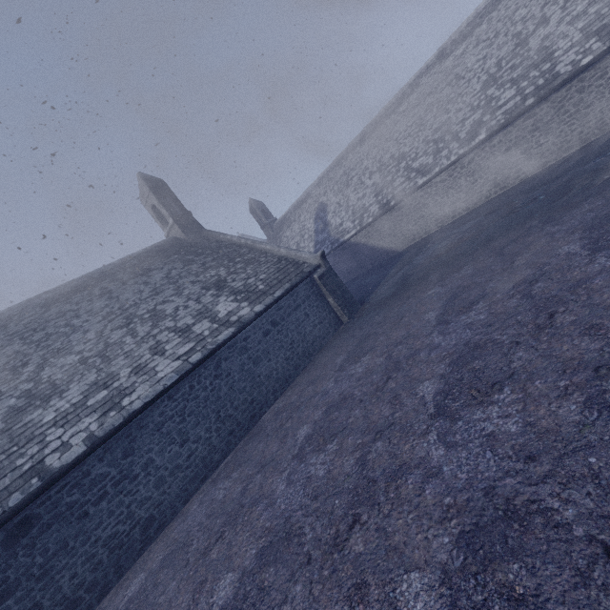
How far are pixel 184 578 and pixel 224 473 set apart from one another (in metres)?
2.86

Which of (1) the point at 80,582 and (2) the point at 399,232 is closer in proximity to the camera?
(1) the point at 80,582

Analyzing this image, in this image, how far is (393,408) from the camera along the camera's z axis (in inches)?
235

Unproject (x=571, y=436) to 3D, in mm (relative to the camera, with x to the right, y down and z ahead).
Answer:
(2943, 1448, 3369)

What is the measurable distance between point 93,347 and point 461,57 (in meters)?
24.3

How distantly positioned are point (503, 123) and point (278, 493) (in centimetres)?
1818

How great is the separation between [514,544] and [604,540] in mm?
691

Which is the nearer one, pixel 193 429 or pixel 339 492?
pixel 339 492

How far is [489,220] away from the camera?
13109 millimetres

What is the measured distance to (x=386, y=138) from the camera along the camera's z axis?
22.2 meters

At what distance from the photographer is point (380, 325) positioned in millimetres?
10594

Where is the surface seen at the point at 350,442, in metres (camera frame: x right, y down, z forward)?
(0.88, 2.67, 5.91)

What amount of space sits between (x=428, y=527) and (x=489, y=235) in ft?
35.4

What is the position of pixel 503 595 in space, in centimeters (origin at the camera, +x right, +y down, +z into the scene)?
(170, 249, 261)

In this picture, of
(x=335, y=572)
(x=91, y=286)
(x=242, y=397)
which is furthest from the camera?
(x=91, y=286)

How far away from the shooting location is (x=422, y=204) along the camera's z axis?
18.9m

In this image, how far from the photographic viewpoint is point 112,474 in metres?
7.68

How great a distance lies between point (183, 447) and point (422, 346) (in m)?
7.18

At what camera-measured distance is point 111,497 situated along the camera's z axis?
7.51m

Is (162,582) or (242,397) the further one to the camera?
(242,397)

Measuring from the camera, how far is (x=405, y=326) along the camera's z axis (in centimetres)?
909

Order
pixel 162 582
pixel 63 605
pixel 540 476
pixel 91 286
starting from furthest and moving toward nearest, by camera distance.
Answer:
pixel 91 286, pixel 63 605, pixel 162 582, pixel 540 476

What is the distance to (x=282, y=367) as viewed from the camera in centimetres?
1152
